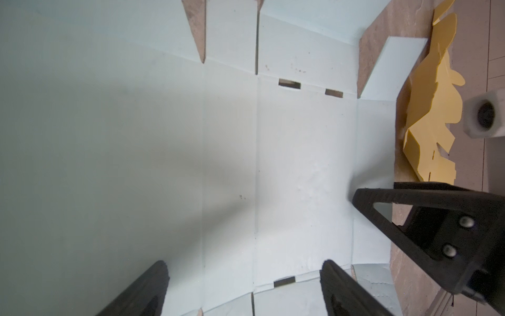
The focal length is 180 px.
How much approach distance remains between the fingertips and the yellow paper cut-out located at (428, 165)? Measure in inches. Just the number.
9.4
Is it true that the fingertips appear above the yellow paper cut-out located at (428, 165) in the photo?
no
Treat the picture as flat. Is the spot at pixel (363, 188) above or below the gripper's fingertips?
above
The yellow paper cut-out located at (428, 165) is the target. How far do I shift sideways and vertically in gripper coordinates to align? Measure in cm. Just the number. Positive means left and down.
(-36.0, 5.9)
